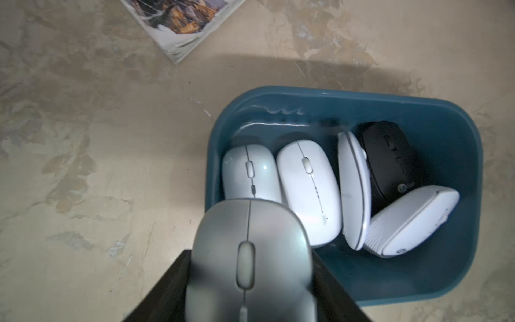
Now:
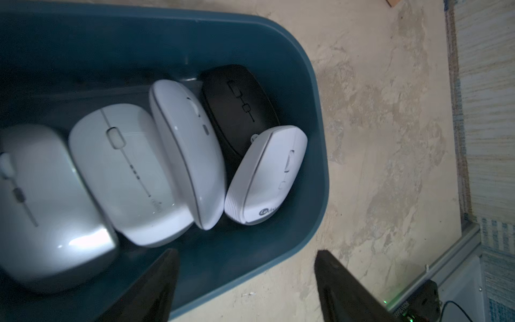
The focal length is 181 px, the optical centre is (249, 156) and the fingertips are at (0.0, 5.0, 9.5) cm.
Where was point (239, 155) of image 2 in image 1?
[384, 197]
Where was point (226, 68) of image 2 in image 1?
[382, 124]
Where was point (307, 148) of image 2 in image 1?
[454, 208]
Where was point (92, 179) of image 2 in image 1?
[290, 190]
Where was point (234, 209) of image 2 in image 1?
[375, 240]
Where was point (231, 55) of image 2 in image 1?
[392, 117]
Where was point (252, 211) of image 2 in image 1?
[393, 248]
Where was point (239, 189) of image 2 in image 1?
[390, 227]
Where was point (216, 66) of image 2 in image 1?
[373, 121]
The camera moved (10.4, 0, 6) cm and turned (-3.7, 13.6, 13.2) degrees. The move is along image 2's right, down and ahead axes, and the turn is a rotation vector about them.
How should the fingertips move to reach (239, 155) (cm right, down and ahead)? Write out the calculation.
Same point in image 1: (384, 197)
Lens distortion: small
Without the rotation = (384, 197) rotated by (3.7, -13.6, -13.2) degrees = (329, 157)
Shift in x = 329 - 239 = 90 px
Pixels from centre = 329 - 249 = 80 px
Depth = (focal length × move right - pixels from centre × move ahead) / shift = (181 × 10.4 - 80 × 6) / 90 = (1882.4 - 480) / 90 = 1402.4 / 90 = 15.6 cm
Right of the camera = (x - centre x) × depth / focal length = (239 - 249) × 15.6 / 181 = -0.9 cm
Down from the camera = (y - centre y) × depth / focal length = (155 - 156) × 15.6 / 181 = -0.1 cm
From the fingertips = (right, down, depth) - fingertips = (-0.9, -0.1, 15.6) - (0.0, 5.0, 9.5) = (-0.9, -5.1, 6.1) cm
Would the fingertips close on that exact spot? no
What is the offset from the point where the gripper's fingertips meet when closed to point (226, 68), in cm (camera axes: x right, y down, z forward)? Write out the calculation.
Same point in image 1: (382, 124)
Lens distortion: small
Without the rotation = (382, 124) rotated by (3.7, -13.6, -13.2) degrees = (316, 95)
Shift in x = 316 - 226 = 90 px
Pixels from centre = 316 - 249 = 67 px
Depth = (focal length × move right - pixels from centre × move ahead) / shift = (181 × 10.4 - 67 × 6) / 90 = (1882.4 - 402) / 90 = 1480.4 / 90 = 16.4 cm
Right of the camera ≈ -2.1 cm
Down from the camera ≈ -7.5 cm
From the fingertips = (right, down, depth) - fingertips = (-2.1, -7.5, 16.4) - (0.0, 5.0, 9.5) = (-2.1, -12.5, 6.9) cm
Would the fingertips close on that exact spot? no
